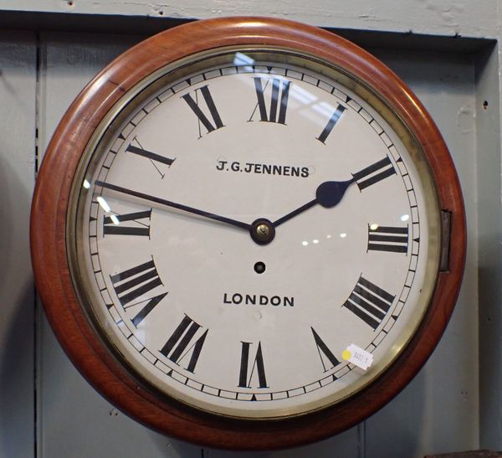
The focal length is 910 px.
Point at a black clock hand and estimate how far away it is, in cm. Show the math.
Location: (173, 205)
Opposite edges: (94, 182), (250, 227)
Span in the image = √((250 - 94)² + (227 - 182)²) = 162 px
True span ≈ 14.0 cm
Distance from the camera = focal length · true span / span in the image = 910 · 14.0 / 162 = 78.6 cm
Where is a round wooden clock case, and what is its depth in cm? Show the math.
Location: (248, 232)
Opposite edges: (74, 101), (419, 366)
Span in the image = √((419 - 74)² + (366 - 101)²) = 435 px
True span ≈ 37.9 cm
Distance from the camera = focal length · true span / span in the image = 910 · 37.9 / 435 = 79.3 cm
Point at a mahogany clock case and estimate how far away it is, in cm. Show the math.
Location: (84, 326)
Opposite edges: (181, 436), (279, 21)
Span in the image = √((279 - 181)² + (436 - 21)²) = 426 px
True span ≈ 36.9 cm
Distance from the camera = focal length · true span / span in the image = 910 · 36.9 / 426 = 78.8 cm
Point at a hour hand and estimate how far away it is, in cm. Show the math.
Location: (321, 198)
Opposite edges: (274, 224), (355, 179)
Span in the image = √((355 - 274)² + (224 - 179)²) = 93 px
True span ≈ 8.2 cm
Distance from the camera = focal length · true span / span in the image = 910 · 8.2 / 93 = 80.2 cm
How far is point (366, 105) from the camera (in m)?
0.818
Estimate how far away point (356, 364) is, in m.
0.788
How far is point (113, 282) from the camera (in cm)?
77.3
